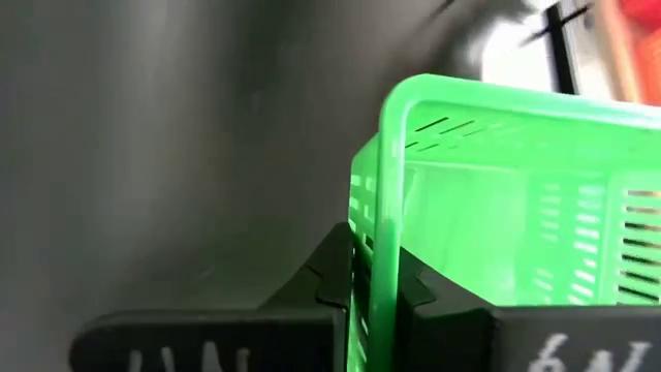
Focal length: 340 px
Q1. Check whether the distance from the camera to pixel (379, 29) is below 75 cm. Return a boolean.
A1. True

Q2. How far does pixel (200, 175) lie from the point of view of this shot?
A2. Approx. 24.5 cm

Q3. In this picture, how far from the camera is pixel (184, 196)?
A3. Approx. 23.6 cm

